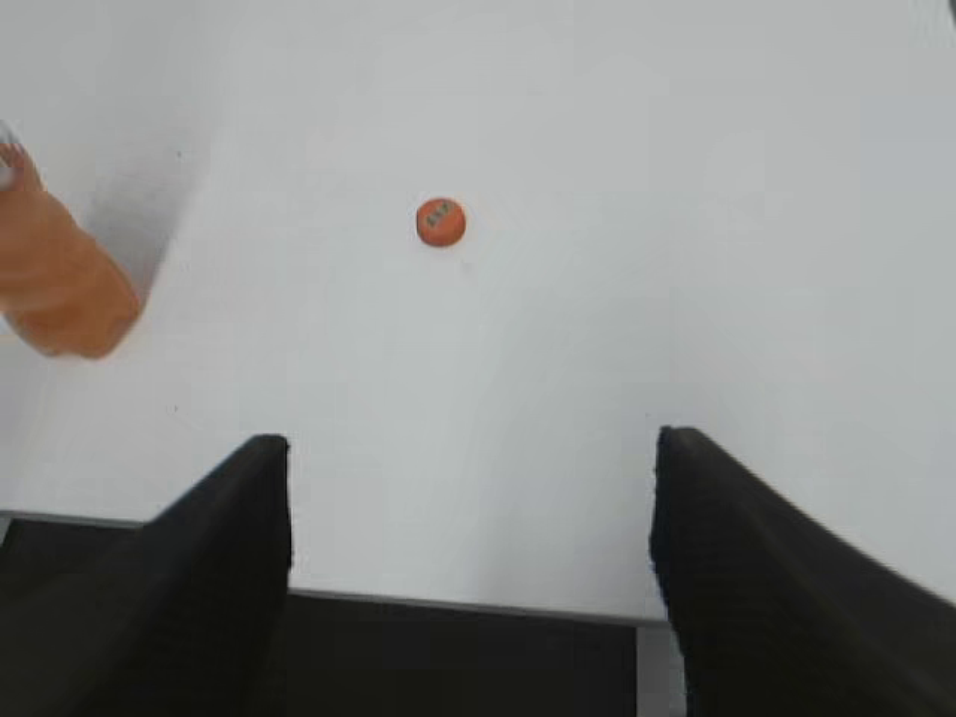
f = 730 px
Q: How far from the camera would you say the small cap seen at (439,215) is? Measure in m.
A: 0.417 meters
Q: Does the end effector need a leftward or rightward shift to align with the small cap seen at (439,215)?
A: Left
Q: Find the left/right offset of the bottle relative to the tips of the gripper. Measure in m.
A: 0.199 meters to the left
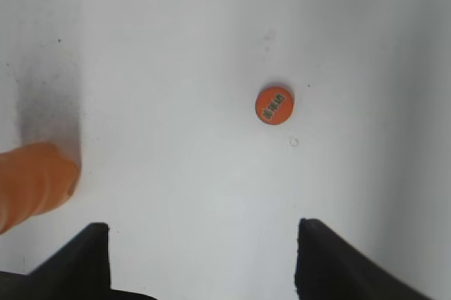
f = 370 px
Q: How far from the camera would you say the small cap is? Measure in m.
A: 0.270 meters
Q: Does the end effector need a leftward or rightward shift to align with the small cap?
A: Right
Q: Find the left/right offset of the bottle relative to the tips of the gripper. Measure in m.
A: 0.126 meters to the left
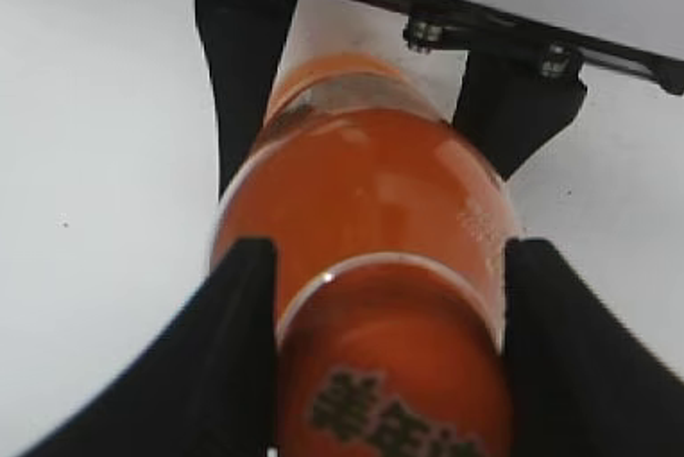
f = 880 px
Q: How far from the camera would you say the orange cap seen at (393,429) is? Measure in m.
A: 0.103 meters
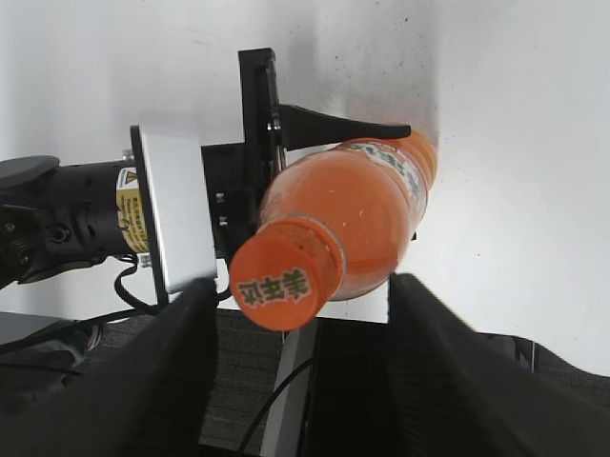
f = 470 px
Q: How far from the camera would you say the orange cap seen at (287,270) is? Measure in m.
A: 0.136 meters
